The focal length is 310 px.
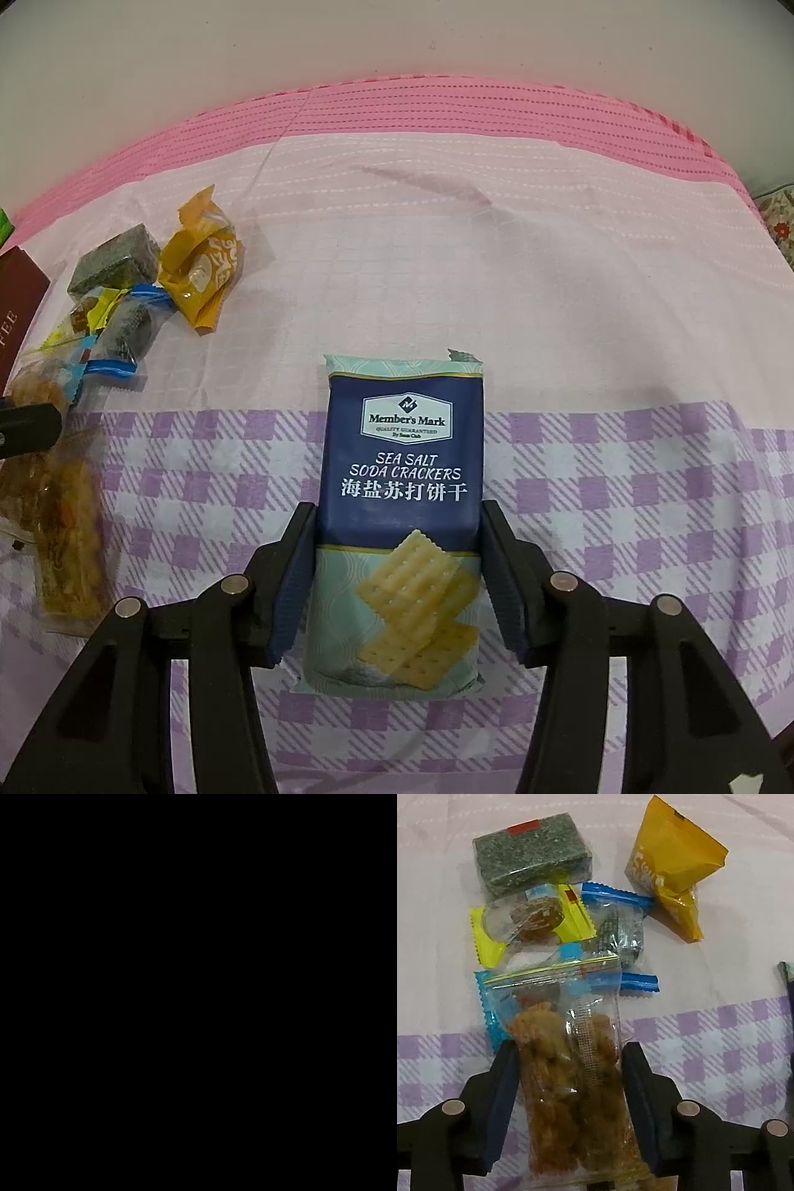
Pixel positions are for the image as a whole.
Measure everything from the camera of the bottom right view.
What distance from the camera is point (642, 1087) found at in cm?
8.9

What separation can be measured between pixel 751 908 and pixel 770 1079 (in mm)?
104

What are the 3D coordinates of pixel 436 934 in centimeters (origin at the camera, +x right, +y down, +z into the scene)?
(-8.4, -3.0, 14.6)

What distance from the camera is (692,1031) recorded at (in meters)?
0.151

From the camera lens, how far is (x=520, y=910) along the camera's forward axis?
13.2 cm

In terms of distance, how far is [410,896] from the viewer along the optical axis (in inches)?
5.81

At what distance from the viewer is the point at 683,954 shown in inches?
6.27

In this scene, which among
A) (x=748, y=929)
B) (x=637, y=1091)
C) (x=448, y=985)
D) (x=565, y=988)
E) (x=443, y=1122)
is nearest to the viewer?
(x=443, y=1122)

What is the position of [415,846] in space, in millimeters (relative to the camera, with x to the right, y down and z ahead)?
(-113, -91, 154)

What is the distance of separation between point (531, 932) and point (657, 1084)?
8.3 cm

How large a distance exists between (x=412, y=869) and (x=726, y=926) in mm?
191

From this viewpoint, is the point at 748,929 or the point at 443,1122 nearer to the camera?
the point at 443,1122

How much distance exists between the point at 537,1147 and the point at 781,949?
0.175 meters

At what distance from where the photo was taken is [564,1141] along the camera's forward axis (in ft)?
0.362

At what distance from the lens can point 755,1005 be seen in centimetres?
15.9

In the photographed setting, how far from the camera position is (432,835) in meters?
0.157

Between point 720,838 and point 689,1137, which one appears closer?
point 689,1137
